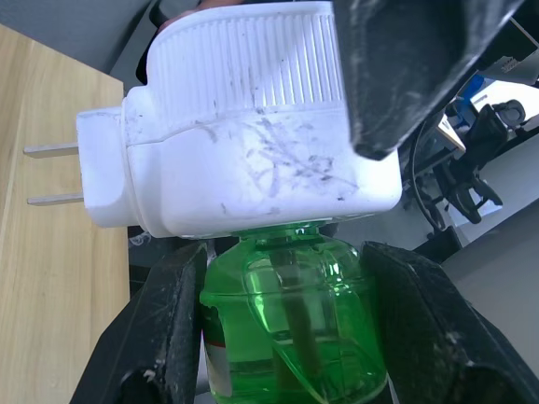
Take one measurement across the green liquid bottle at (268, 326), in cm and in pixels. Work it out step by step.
Real size ≈ 3.7 cm
Opposite edges: (205, 336), (373, 310)
Size in pixels = √((373 − 205)² + (336 − 310)²) = 170 px
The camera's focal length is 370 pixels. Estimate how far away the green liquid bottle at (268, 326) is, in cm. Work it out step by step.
Distance = focal length × real size ÷ size in pixels = 370 × 3.7 ÷ 170 = 8.1 cm
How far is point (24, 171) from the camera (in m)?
0.32
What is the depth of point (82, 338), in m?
0.28
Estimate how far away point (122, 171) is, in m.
0.09
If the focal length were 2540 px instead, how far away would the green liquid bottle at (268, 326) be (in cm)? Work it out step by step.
Distance = focal length × real size ÷ size in pixels = 2540 × 3.7 ÷ 170 = 55.3 cm
